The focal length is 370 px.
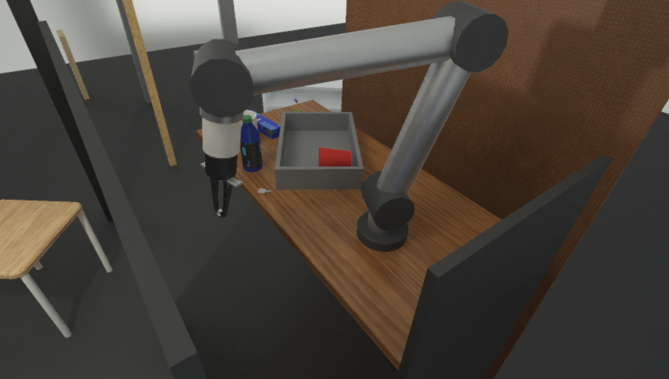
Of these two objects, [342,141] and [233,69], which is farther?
[342,141]

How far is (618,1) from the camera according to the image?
0.800 meters

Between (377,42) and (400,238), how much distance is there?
47.7 cm

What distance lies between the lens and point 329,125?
1.393 meters

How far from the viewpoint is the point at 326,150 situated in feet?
3.755

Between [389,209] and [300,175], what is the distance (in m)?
0.339

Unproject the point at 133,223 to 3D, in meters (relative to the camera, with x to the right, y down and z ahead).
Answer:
(-0.206, 0.035, 0.375)

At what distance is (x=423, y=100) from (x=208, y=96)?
1.343 feet

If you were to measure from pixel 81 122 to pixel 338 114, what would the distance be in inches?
36.66

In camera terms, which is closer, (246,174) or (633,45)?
(633,45)

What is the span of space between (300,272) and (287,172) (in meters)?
1.083

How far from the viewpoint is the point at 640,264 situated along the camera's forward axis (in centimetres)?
216.1

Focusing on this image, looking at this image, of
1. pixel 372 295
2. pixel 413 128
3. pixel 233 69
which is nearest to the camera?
pixel 233 69

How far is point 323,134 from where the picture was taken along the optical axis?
4.532ft

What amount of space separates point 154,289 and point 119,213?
0.120 metres

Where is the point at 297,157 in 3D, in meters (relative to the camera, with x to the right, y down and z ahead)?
(-0.125, -0.109, 1.249)

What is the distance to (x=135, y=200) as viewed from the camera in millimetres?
2458

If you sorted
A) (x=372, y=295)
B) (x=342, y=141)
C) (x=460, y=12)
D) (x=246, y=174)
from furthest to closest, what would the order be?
(x=342, y=141), (x=246, y=174), (x=372, y=295), (x=460, y=12)

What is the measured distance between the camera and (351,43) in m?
0.627

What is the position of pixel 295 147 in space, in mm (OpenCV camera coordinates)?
(-139, -150, 1302)

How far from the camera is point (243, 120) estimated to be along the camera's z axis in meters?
1.085

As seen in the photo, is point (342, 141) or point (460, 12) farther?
point (342, 141)

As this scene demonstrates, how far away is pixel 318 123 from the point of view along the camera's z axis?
54.57 inches
